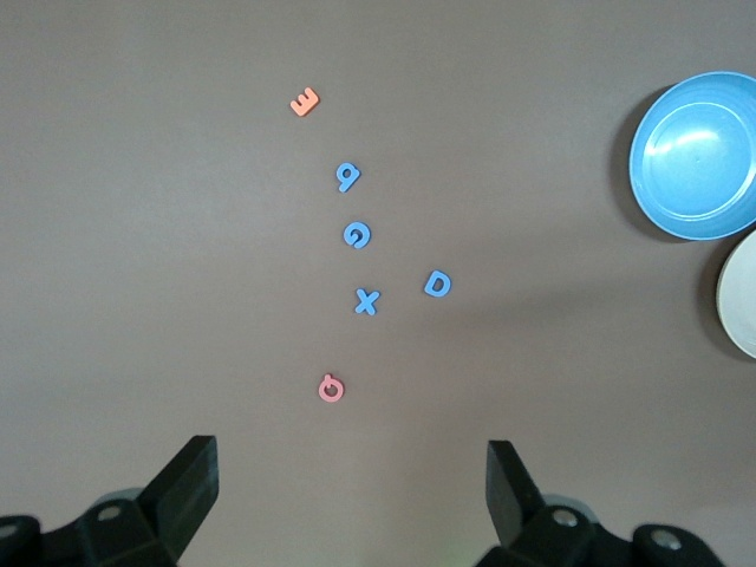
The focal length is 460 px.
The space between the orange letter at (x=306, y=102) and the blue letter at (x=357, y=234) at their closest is 14.4 centimeters.
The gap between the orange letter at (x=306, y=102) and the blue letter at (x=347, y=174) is 7.4 centimeters.
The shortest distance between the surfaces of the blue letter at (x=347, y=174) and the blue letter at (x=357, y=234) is 4.0 centimeters.
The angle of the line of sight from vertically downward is 9 deg.
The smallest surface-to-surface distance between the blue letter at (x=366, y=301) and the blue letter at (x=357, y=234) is 5.3 centimeters.
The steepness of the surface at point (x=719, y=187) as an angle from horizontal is 1 deg.
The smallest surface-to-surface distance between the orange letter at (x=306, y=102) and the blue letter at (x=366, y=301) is 22.5 centimeters.
